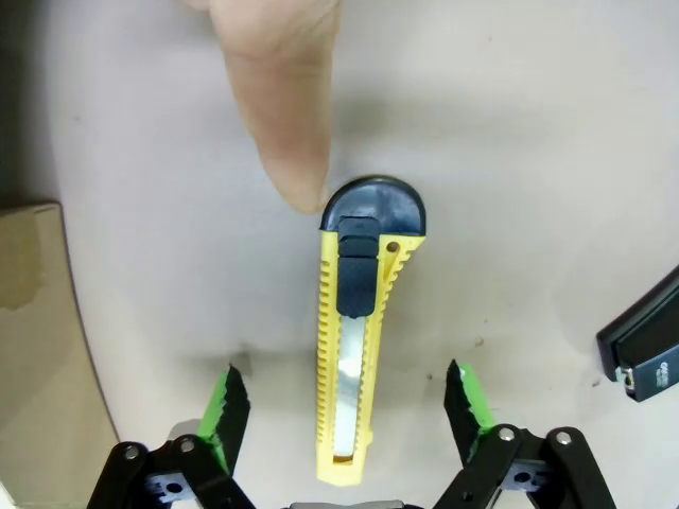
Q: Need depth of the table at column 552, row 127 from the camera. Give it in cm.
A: Roughly 13.0 centimeters.
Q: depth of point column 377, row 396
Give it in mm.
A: Approximately 164 millimeters.
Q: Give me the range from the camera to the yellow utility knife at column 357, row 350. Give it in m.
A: Around 0.149 meters.
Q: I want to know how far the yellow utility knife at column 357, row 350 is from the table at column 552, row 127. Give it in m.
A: 0.118 meters
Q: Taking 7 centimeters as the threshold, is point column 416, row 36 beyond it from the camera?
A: yes
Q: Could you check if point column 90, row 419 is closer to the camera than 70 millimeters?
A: no
